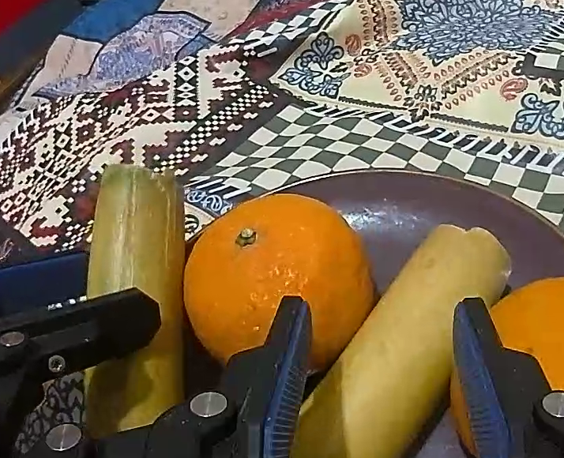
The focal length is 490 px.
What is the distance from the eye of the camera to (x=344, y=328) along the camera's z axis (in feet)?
0.500

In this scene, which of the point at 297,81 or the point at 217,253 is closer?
the point at 217,253

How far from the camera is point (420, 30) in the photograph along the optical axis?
1.116 feet

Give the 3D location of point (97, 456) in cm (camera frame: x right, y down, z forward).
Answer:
(-3.4, 3.9, 7.5)

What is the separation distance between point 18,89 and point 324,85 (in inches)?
33.11

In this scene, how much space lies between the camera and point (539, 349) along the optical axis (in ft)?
0.363

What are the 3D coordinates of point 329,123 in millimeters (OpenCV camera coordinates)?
(29, -65, 295)

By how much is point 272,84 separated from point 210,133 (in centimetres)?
6.7

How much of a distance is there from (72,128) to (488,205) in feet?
0.938

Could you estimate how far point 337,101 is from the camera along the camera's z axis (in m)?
0.318

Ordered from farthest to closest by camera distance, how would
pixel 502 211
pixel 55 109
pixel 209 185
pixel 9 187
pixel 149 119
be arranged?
1. pixel 55 109
2. pixel 9 187
3. pixel 149 119
4. pixel 209 185
5. pixel 502 211

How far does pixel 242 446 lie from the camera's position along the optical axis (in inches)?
3.00

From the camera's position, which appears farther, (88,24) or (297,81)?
(88,24)

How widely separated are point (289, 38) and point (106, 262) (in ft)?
0.786

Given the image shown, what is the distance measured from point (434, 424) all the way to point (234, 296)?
7.9 cm

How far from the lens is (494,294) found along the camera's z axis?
15.2 cm

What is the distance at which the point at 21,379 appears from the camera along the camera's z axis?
0.100 meters

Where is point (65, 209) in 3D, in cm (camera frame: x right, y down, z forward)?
(-12.7, -0.9, 26.4)

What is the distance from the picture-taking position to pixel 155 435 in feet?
0.249

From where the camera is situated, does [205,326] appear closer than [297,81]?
Yes

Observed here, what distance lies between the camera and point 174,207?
6.92 inches

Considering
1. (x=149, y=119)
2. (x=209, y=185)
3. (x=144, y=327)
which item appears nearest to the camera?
(x=144, y=327)

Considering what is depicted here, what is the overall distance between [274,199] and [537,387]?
112 mm
